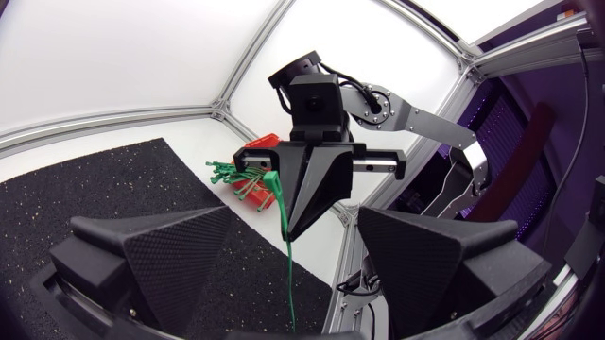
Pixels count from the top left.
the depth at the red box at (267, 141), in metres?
0.675 m, roughly.

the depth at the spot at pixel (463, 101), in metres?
Roughly 0.553 m.

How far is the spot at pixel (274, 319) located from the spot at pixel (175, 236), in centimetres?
Best guess: 35.6 cm.

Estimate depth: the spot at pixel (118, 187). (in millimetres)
It's about 310 mm away.

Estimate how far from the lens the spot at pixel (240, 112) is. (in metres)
Maybe 0.859 m.

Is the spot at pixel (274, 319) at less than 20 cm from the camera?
no

